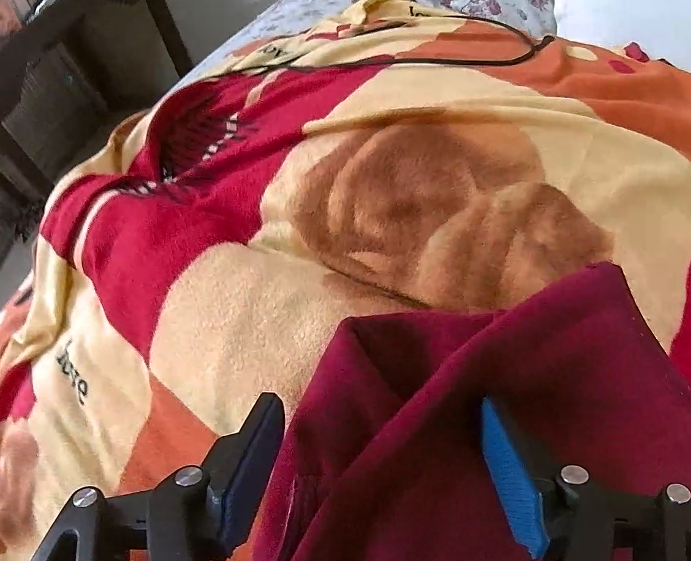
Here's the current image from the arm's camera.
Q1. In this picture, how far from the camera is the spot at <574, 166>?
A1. ~16.5 cm

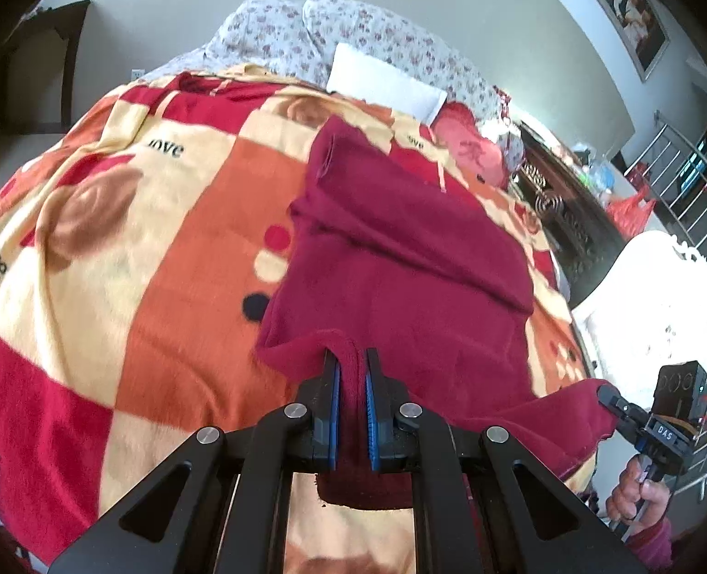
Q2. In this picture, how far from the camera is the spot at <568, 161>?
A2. ~104.7 cm

